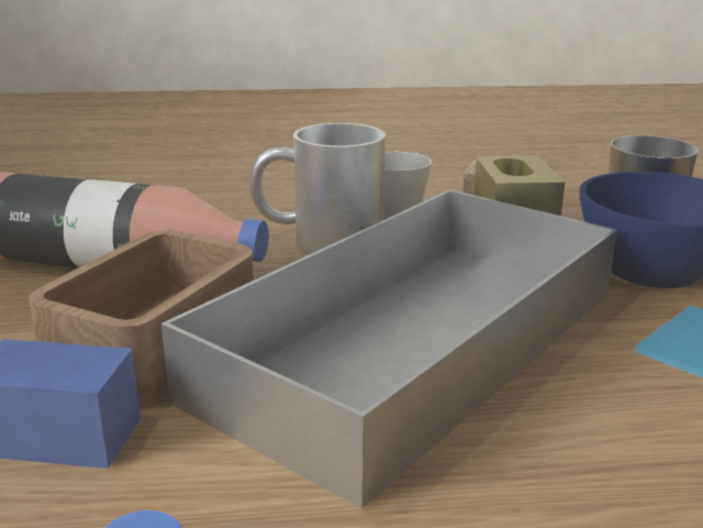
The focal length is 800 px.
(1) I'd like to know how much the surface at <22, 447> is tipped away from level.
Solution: 90°
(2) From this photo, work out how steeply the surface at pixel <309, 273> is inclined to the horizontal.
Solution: 90°
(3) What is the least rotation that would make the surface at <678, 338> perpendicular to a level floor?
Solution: 90°
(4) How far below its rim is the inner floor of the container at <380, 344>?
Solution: 4.9 centimetres
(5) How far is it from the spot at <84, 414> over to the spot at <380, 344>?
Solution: 19.2 centimetres
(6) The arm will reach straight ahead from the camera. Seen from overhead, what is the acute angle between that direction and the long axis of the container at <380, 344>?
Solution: 39°
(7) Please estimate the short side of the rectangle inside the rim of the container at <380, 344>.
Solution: 13.2 centimetres
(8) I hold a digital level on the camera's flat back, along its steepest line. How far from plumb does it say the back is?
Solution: 24°
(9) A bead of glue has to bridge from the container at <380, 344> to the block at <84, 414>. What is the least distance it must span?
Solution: 1.9 centimetres
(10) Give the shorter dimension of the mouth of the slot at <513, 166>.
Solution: 2.7 centimetres
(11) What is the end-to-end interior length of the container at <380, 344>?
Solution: 28.3 centimetres
